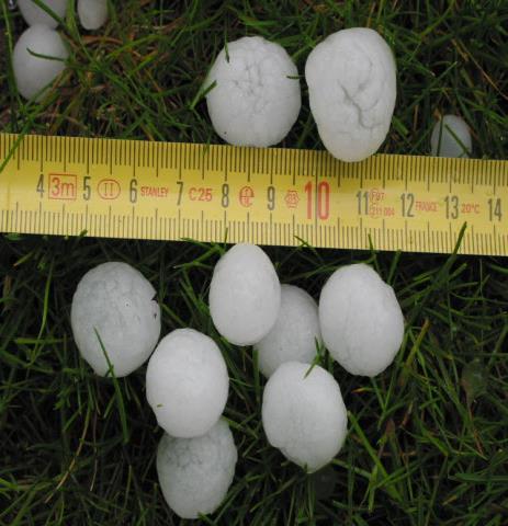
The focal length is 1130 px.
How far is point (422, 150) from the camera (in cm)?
26.9
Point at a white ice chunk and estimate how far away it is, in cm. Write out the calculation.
Location: (352, 91)
Opposite edges: (351, 29), (352, 160)
Apparent span = sqrt((352 - 351)^2 + (160 - 29)^2) = 131 px
Actual span: about 2.9 cm
Depth = focal length * actual span / apparent span = 1130 * 2.9 / 131 = 25.0 cm
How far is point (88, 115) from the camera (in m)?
0.270
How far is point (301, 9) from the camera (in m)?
0.270
